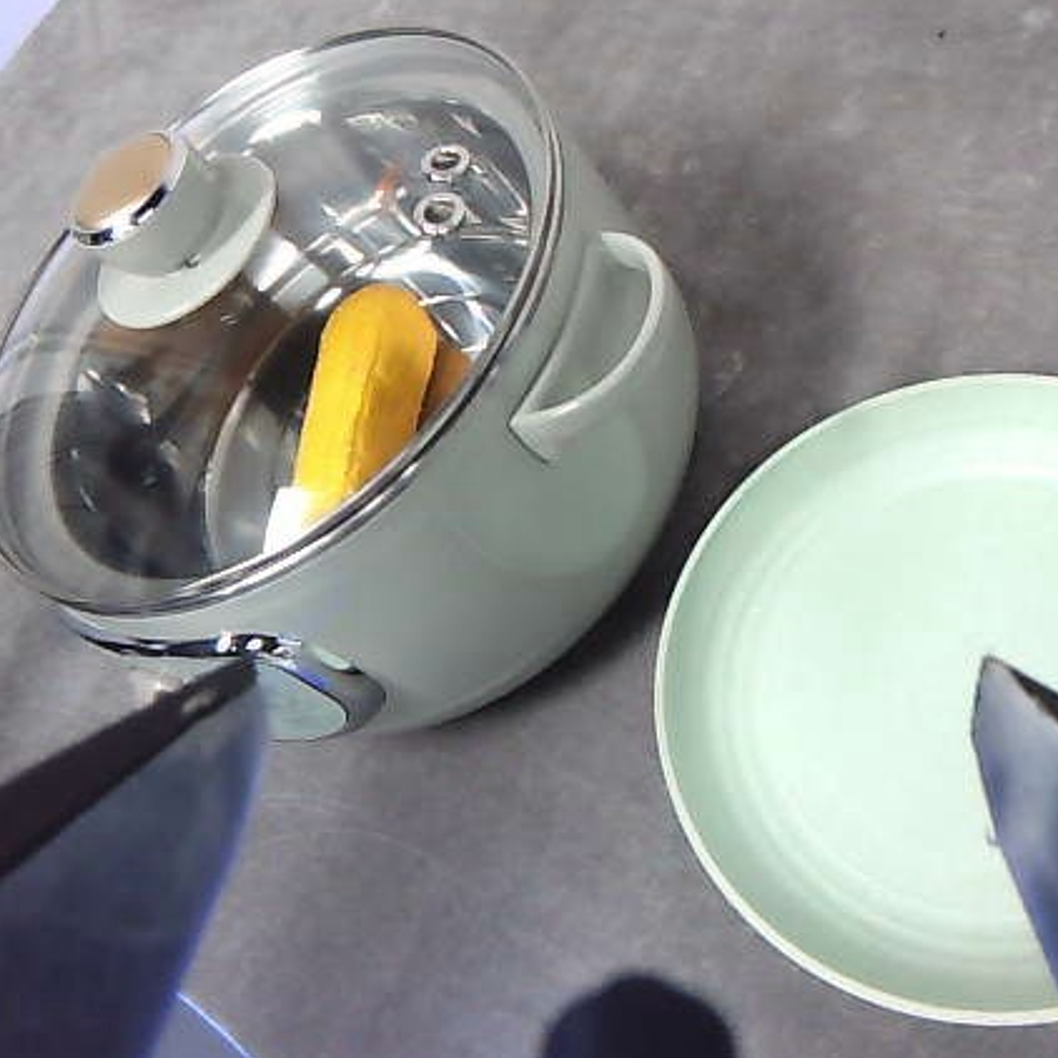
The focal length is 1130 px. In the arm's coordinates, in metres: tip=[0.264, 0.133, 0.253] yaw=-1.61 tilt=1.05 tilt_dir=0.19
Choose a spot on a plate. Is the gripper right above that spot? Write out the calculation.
Plate: at (1044, 522)
Spot straight below the gripper: (938, 1048)
Gap right in the image ≈ 0.061 m
Gap up in the image ≈ 0.149 m
Image right, in the arm's axes = (cos(yaw), sin(yaw)) = (cos(-1.61), sin(-1.61)) = (-0.039, -0.999)
Image up, in the arm's axes = (-sin(yaw), cos(yaw)) = (0.999, -0.039)
Move = gap right * image right + gap up * image up = 0.061 * (-0.039, -0.999) + 0.149 * (0.999, -0.039) = (0.146, -0.067) m
Goal = tip + move = (0.264, 0.133) + (0.146, -0.067) = (0.410, 0.066) m
Distance to move = sqrt(0.146^2 + (-0.067)^2) = 0.161 m
Lined up (within 0.02 m)? 0.161 >= 0.02, so no
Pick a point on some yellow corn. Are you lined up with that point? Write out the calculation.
Yellow corn: at (377, 347)
Spot straight below the gripper: (938, 1048)
Gap right in the image ≈ -0.159 m
Gap up in the image ≈ 0.233 m
Image right, in the arm's axes = (cos(yaw), sin(yaw)) = (cos(-1.61), sin(-1.61)) = (-0.039, -0.999)
Image up, in the arm's axes = (-sin(yaw), cos(yaw)) = (0.999, -0.039)
Move = gap right * image right + gap up * image up = -0.159 * (-0.039, -0.999) + 0.233 * (0.999, -0.039) = (0.239, 0.150) m
Goal = tip + move = (0.264, 0.133) + (0.239, 0.150) = (0.503, 0.283) m
Distance to move = sqrt(0.239^2 + 0.150^2) = 0.282 m
Lined up (within 0.02 m)? 0.282 >= 0.02, so no
